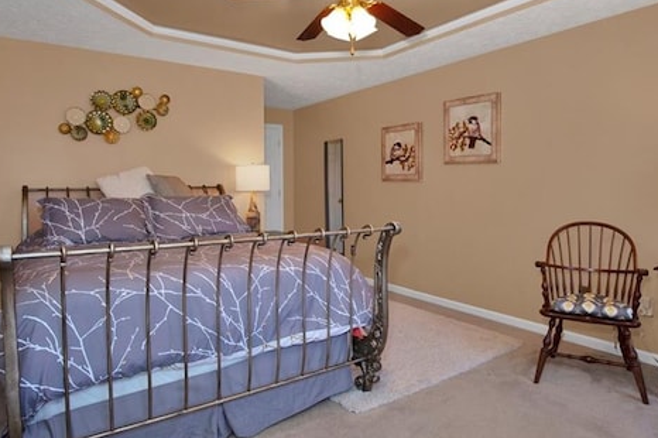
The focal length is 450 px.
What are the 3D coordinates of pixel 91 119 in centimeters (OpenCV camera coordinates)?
(-206, -87, 401)

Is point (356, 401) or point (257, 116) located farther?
point (257, 116)

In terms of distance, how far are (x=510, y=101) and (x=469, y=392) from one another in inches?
95.8

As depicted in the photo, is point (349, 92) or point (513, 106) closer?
point (513, 106)

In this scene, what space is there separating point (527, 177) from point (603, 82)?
905 mm

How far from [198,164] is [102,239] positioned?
1636 mm

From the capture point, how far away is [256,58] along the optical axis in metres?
4.36

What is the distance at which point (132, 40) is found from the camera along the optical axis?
12.5 feet

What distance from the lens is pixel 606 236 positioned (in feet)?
10.5

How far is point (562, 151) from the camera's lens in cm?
346

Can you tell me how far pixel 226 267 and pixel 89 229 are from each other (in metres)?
1.48

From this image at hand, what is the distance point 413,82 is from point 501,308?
243 cm

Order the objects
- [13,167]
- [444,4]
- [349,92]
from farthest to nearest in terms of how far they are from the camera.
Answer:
[349,92]
[13,167]
[444,4]

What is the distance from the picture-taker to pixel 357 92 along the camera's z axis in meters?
5.48

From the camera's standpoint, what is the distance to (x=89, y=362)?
182 cm

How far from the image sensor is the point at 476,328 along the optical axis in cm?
373

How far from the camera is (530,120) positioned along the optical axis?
3.65 metres

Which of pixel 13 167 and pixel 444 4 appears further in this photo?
pixel 13 167

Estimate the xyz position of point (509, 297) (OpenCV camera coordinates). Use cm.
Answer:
(156, 67, 390)

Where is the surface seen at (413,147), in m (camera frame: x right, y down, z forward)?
(0.90, -0.76, 4.76)

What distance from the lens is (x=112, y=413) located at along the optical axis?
1.86 metres

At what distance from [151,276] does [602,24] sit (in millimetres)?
3392

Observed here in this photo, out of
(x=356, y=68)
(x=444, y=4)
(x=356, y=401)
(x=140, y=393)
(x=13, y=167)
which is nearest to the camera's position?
(x=140, y=393)
